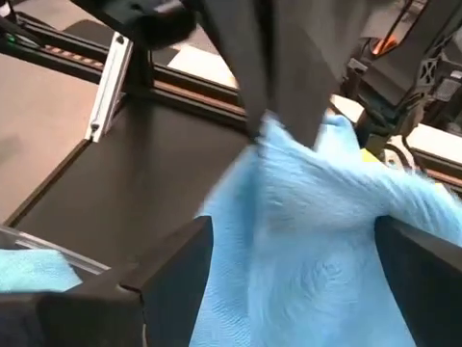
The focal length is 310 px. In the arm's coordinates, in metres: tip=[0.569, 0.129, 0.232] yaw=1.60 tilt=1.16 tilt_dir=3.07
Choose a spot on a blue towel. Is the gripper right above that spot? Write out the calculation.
Blue towel: at (298, 293)
Going straight down, the gripper lands at: (298, 228)
Offset right in the picture ≈ 0.006 m
Offset up in the picture ≈ -0.012 m
Picture right, in the arm's axes = (cos(yaw), sin(yaw)) = (cos(1.60), sin(1.60)) = (-0.029, 1.000)
Picture up, in the arm's axes = (-sin(yaw), cos(yaw)) = (-1.000, -0.029)
Move = offset right × picture right + offset up × picture up = 0.006 × (-0.029, 1.000) + (-0.012) × (-1.000, -0.029) = (0.012, 0.006) m
Target = tip + move = (0.569, 0.129) + (0.012, 0.006) = (0.581, 0.135) m
Distance to move = √(0.012² + 0.006²) = 0.013 m
Lined up (within 0.02 m)? 0.013 < 0.02, so yes
